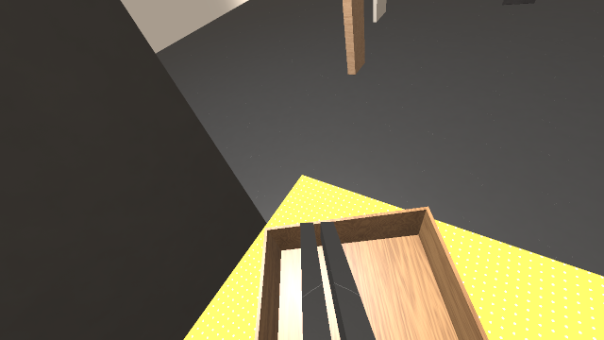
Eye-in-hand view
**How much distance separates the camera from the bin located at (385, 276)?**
~24.5 cm

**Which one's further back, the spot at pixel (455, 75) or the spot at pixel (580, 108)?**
the spot at pixel (455, 75)

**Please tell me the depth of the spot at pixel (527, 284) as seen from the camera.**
~21.9 cm

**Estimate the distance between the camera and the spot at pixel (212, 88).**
~250.2 cm

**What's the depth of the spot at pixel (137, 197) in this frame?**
~39.6 cm

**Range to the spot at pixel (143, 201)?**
~40.6 cm

